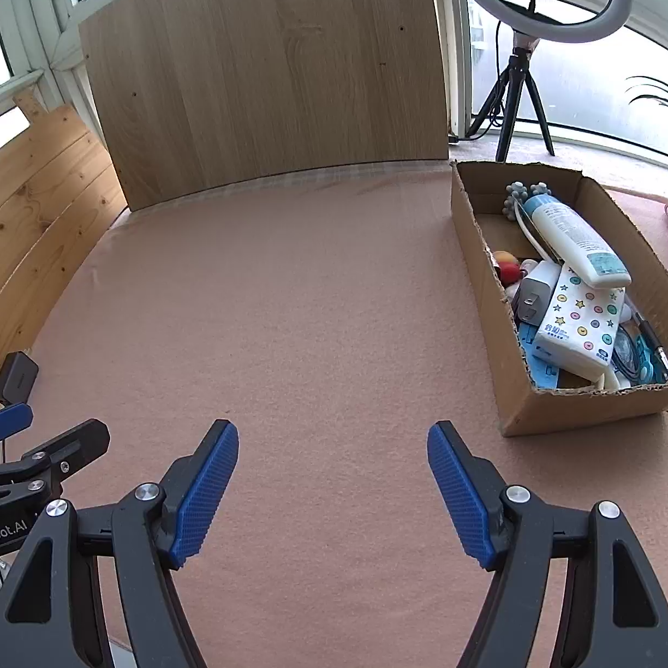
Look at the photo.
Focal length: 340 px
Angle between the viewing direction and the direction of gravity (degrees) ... 38
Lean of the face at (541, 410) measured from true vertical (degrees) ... 1
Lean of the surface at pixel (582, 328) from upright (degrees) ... 77
